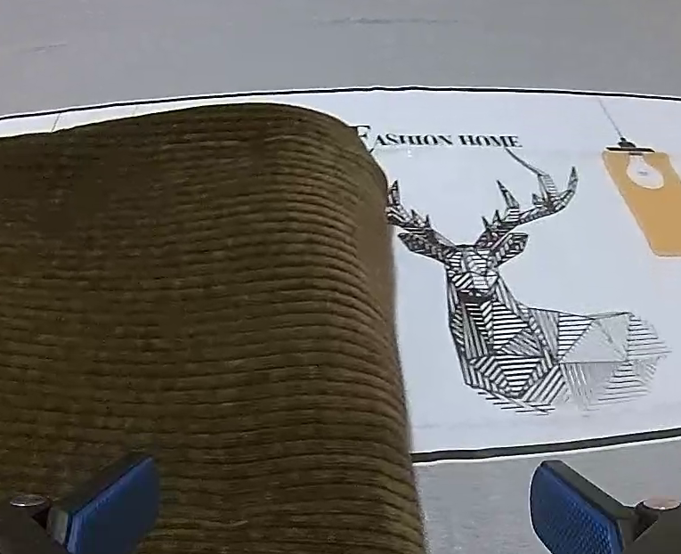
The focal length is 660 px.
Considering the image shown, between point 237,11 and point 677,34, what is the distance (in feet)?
1.653

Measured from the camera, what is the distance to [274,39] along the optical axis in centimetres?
64.0

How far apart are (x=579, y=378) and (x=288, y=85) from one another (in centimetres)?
36.5

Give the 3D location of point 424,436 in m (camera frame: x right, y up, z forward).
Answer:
(0.045, -0.085, 0.346)

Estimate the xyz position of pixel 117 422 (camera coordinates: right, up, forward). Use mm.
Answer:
(-103, -66, 290)

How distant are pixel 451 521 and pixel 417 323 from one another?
125mm

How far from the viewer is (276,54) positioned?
619 mm

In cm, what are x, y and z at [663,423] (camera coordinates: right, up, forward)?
(18.6, -8.3, 34.5)

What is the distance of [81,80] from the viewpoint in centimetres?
60.2

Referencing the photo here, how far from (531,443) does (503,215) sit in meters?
0.177

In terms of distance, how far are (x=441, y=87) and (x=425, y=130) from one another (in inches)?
2.82

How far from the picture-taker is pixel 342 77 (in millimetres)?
589

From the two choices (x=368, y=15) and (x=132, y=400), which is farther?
(x=368, y=15)

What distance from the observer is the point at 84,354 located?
31.4 centimetres

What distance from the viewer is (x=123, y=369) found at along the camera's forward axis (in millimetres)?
309

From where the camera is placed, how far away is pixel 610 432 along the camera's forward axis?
1.128 ft

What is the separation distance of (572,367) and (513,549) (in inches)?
4.83

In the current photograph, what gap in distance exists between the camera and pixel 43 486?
268 millimetres

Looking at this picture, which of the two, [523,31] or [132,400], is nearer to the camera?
[132,400]

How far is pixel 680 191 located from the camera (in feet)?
1.568
